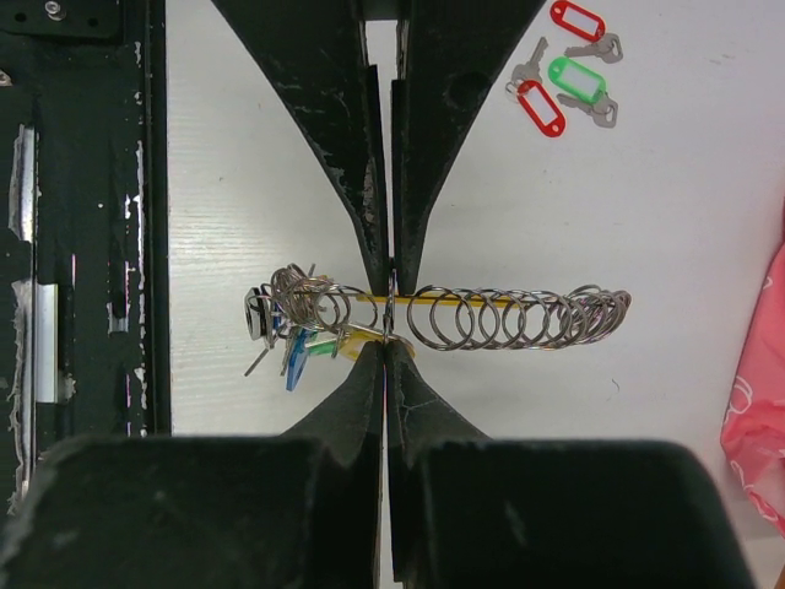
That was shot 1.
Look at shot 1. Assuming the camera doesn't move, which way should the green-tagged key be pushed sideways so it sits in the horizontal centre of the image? Left.
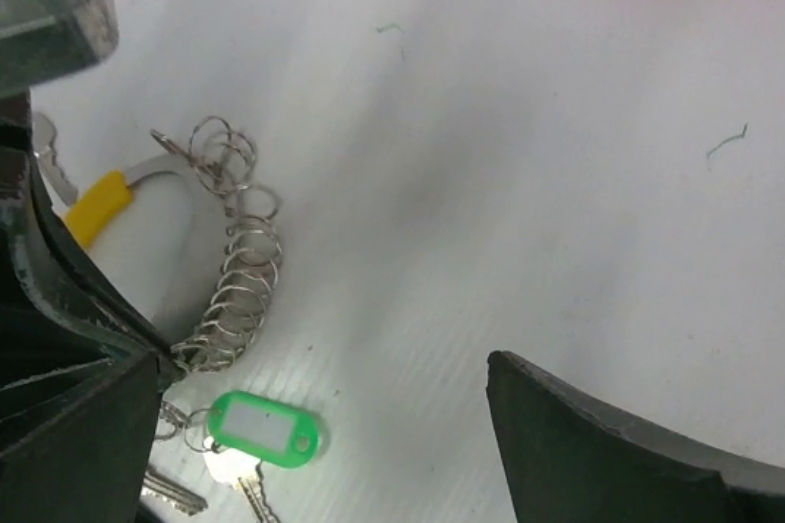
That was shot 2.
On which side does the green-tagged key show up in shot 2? Left.
